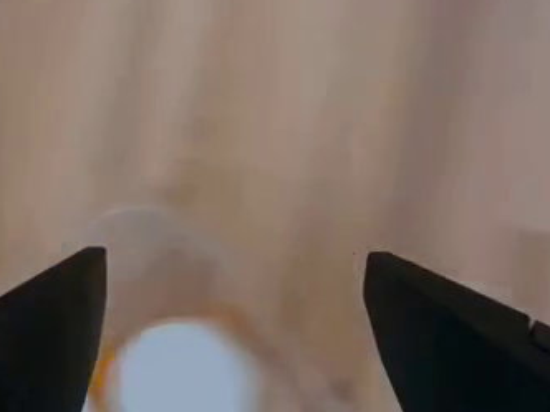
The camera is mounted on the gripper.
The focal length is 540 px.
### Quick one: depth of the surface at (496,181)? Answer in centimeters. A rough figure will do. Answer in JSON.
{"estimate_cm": 23}

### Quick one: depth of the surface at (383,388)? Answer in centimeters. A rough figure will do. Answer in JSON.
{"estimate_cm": 23}

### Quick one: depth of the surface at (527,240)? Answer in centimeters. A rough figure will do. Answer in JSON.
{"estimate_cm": 23}

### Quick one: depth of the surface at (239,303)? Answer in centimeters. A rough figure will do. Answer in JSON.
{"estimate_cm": 23}

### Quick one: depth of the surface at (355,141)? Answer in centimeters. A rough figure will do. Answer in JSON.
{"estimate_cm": 23}

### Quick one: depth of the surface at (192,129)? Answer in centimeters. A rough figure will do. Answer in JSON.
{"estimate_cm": 24}

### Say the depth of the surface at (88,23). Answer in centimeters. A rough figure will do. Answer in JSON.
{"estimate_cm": 24}

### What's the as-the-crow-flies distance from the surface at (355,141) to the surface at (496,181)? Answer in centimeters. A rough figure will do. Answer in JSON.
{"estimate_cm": 6}

